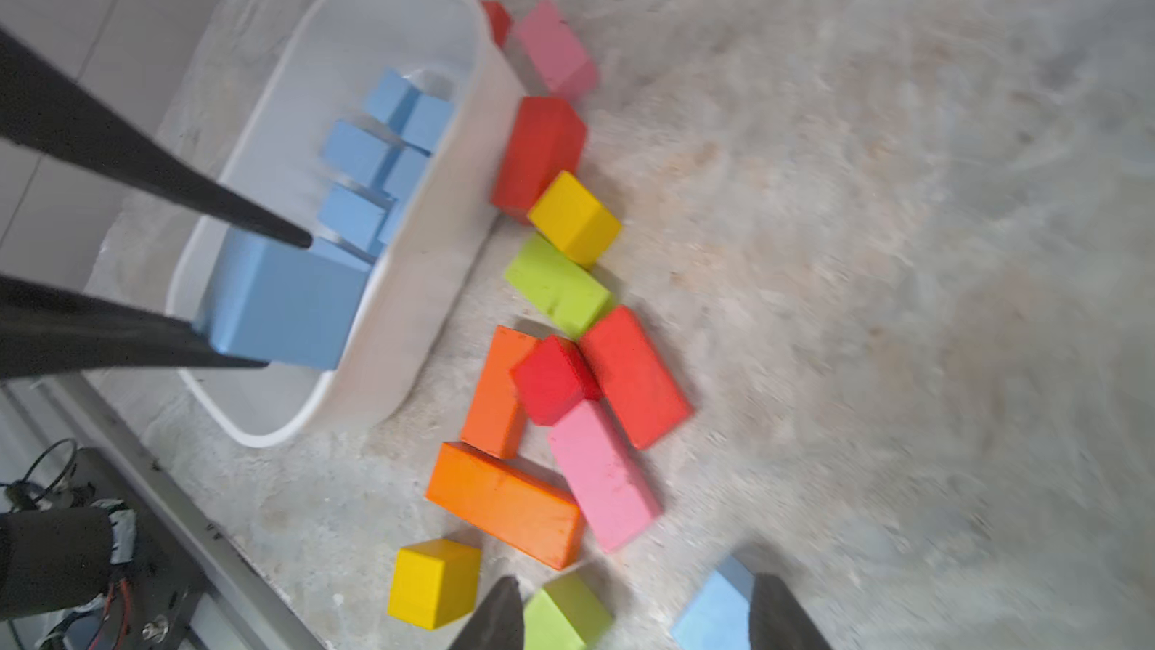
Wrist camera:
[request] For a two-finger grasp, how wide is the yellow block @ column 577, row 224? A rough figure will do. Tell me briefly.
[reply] Roughly 4cm.
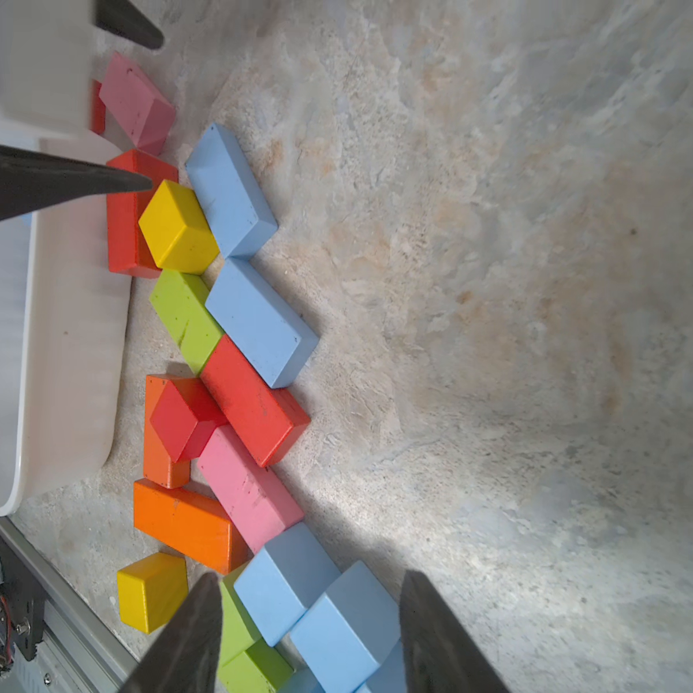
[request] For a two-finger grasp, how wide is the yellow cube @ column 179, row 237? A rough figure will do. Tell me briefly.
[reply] Roughly 3cm.
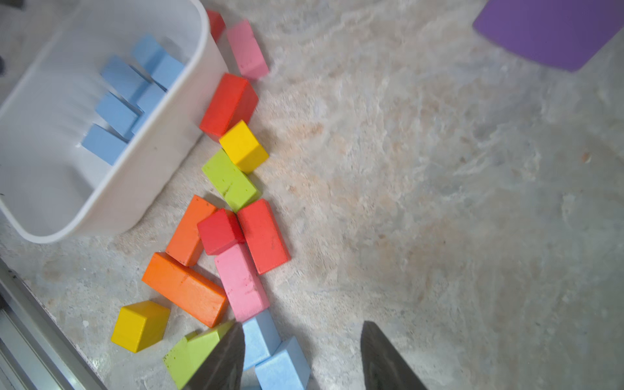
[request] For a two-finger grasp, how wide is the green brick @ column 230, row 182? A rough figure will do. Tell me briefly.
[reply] Roughly 3cm.
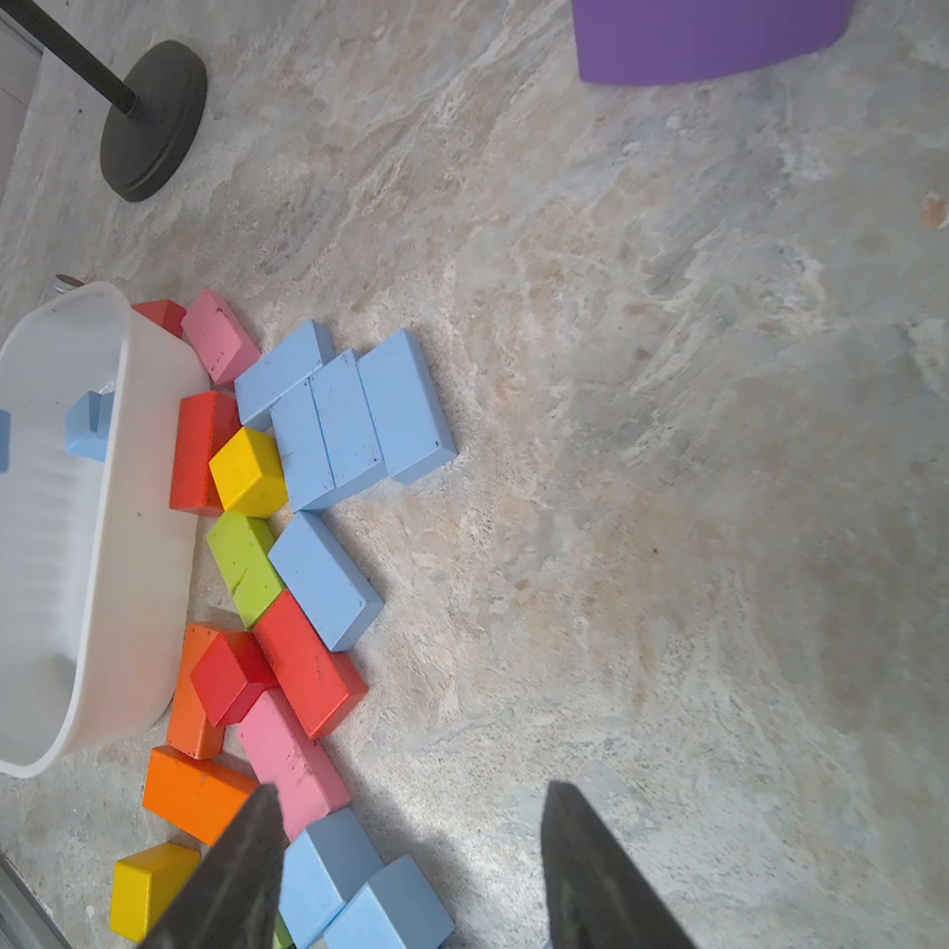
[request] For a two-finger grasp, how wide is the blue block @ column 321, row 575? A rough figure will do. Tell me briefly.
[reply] Roughly 3cm.
